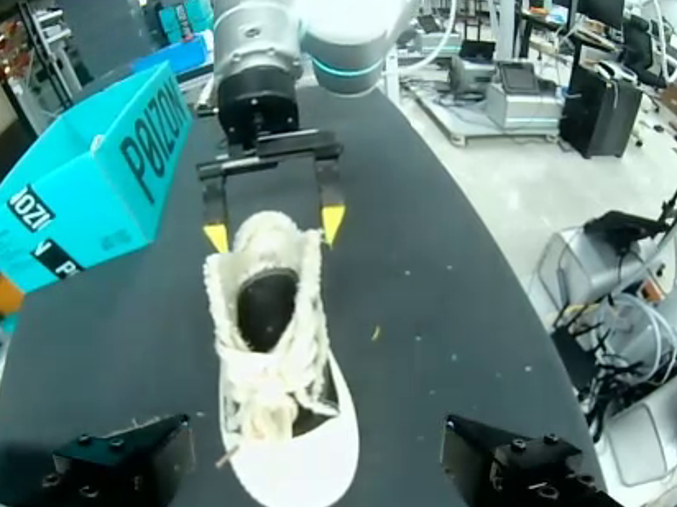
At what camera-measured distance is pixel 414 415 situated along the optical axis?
23.9cm

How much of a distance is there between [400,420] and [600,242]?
1.00m

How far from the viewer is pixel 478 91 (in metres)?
2.04

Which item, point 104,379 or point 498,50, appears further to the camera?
point 498,50

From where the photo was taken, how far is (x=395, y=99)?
138.5 centimetres

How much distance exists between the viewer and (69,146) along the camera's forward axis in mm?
569

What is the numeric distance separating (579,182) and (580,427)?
5.959 feet

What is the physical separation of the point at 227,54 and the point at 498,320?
36.0 centimetres

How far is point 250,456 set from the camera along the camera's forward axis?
182 millimetres

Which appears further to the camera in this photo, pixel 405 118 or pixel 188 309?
pixel 405 118

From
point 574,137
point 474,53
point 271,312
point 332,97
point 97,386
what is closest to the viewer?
point 271,312

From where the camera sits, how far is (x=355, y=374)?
0.27m

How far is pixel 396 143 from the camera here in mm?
494

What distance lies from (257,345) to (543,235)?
4.721 ft

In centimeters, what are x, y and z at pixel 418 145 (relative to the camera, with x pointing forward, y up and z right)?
(48.8, 16.2, 11.8)

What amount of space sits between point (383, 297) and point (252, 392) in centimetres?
16.1

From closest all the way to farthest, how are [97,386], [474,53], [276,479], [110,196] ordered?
[276,479], [97,386], [110,196], [474,53]

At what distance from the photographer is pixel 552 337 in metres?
0.87

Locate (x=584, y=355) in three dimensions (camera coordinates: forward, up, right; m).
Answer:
(0.811, -0.269, 0.737)

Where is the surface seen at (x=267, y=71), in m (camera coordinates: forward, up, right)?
(0.253, 0.152, -0.055)

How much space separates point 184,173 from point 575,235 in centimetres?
103.6

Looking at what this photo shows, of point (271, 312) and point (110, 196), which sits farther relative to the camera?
point (110, 196)

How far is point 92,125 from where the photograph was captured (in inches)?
23.71
